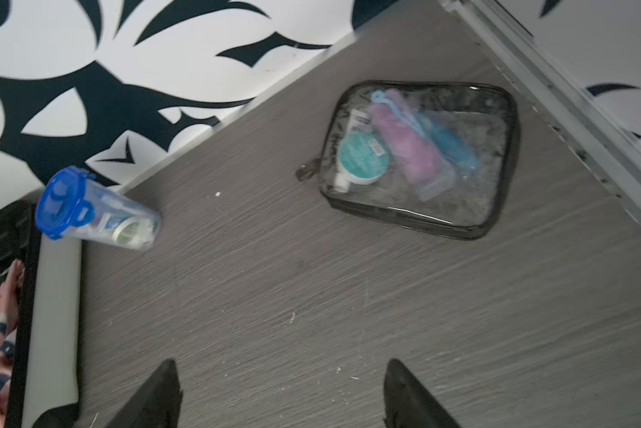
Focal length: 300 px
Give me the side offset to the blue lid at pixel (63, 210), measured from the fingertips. 26.8cm left.
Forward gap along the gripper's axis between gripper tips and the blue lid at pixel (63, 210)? 26.8cm.
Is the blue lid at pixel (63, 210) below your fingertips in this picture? No.
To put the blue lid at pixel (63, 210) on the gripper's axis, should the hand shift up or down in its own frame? Down.
